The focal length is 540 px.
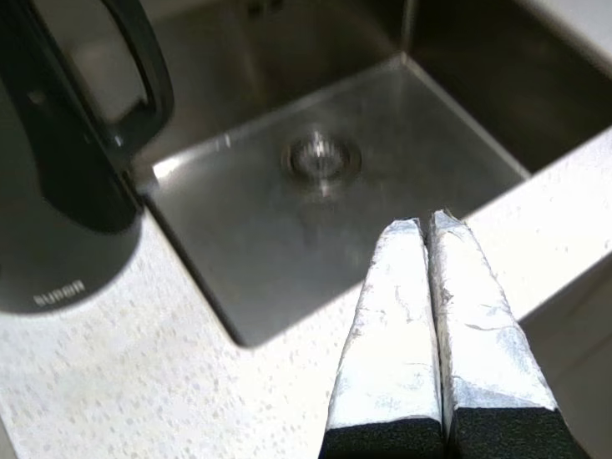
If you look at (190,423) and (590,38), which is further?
(590,38)

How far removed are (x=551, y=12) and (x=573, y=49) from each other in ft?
0.165

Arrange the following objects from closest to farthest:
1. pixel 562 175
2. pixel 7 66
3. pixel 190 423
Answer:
pixel 7 66
pixel 190 423
pixel 562 175

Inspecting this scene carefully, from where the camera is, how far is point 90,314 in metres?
0.430

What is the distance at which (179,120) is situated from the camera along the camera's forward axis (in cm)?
75.0

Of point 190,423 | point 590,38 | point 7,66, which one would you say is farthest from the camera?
point 590,38

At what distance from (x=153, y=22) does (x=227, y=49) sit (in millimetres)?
103

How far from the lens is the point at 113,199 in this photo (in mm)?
416

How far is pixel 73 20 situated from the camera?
0.620 metres

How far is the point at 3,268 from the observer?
0.375 meters

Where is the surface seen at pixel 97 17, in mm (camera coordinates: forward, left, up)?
(622, 218, 222)

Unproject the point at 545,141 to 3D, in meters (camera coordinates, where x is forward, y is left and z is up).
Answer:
(0.720, -0.326, 0.120)

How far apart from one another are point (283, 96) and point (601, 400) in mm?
771

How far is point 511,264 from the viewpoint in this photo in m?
0.440

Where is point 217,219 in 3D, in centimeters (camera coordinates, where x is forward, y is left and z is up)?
(73.7, 11.4, 1.1)

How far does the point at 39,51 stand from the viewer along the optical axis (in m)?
0.324

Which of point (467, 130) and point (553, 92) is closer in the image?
point (553, 92)

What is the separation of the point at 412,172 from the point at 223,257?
0.291 metres

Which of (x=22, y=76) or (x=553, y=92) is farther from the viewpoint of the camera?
(x=553, y=92)

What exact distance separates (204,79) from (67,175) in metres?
0.397

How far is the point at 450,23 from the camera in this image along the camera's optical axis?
2.558 feet

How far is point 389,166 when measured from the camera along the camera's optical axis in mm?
786

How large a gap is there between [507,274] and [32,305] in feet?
1.187
